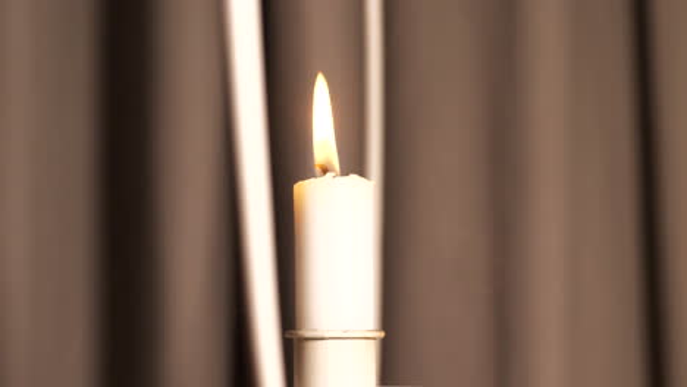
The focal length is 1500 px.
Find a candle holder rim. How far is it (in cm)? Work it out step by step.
Position in the image: (335, 334)
Edges: (284, 334), (385, 334)
Size in the image = 385 - 284 = 101 px
Actual size ≈ 2.6 cm
Distance = focal length · actual size / size in the image = 1500 · 2.6 / 101 = 38.6 cm
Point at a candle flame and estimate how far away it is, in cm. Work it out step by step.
Position in the image: (323, 129)
Edges: (320, 72), (326, 172)
Size in the image = √((326 - 320)² + (172 - 72)²) = 100 px
Actual size ≈ 3.0 cm
Distance = focal length · actual size / size in the image = 1500 · 3.0 / 100 = 45.0 cm
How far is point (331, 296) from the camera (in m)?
0.40
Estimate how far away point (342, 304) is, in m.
0.40
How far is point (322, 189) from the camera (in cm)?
40.5
